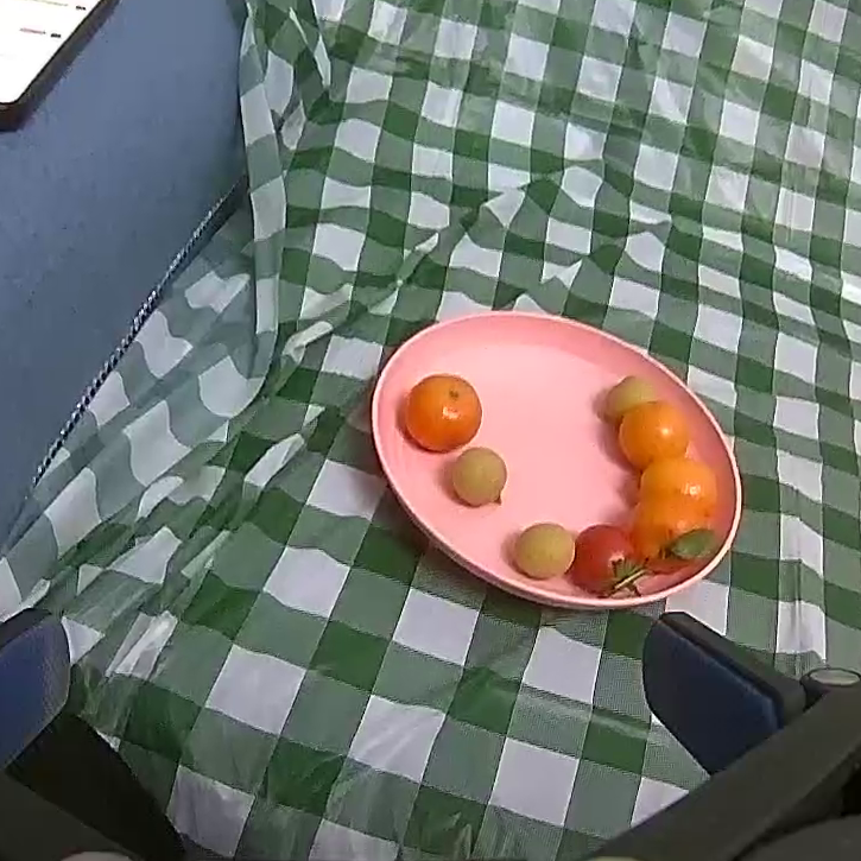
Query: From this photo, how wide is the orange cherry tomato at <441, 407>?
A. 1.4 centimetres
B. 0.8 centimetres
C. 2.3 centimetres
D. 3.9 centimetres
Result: D
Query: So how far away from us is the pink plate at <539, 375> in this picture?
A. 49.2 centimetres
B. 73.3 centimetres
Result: A
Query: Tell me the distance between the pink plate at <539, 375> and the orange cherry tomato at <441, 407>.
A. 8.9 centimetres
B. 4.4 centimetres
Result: A
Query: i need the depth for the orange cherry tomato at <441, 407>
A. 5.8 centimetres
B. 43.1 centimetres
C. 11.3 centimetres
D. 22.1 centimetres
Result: B
